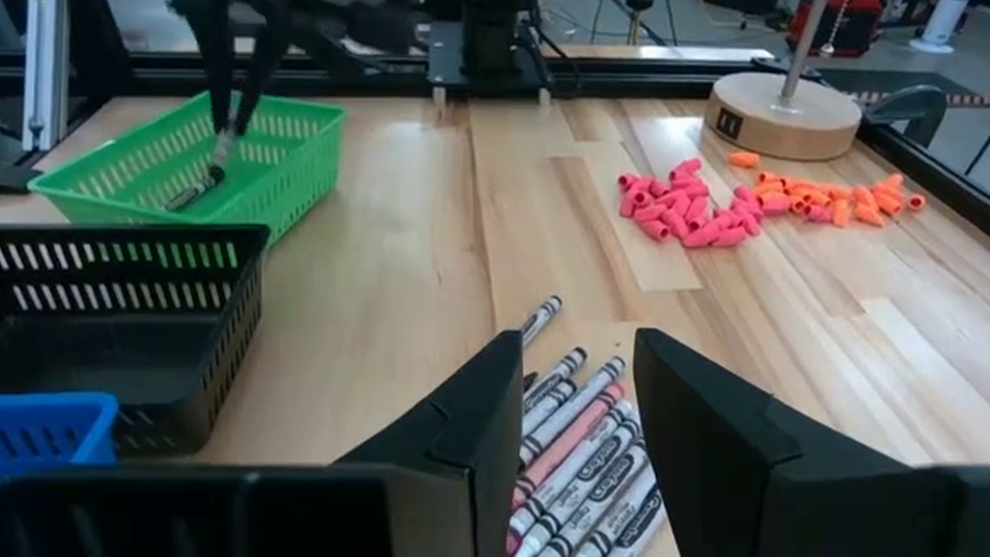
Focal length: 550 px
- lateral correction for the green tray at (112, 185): Left.
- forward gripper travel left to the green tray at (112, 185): 23.1 centimeters.
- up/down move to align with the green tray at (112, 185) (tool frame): Down: 2.3 centimeters.
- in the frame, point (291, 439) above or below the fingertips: Below.
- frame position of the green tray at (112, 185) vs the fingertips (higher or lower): Higher.
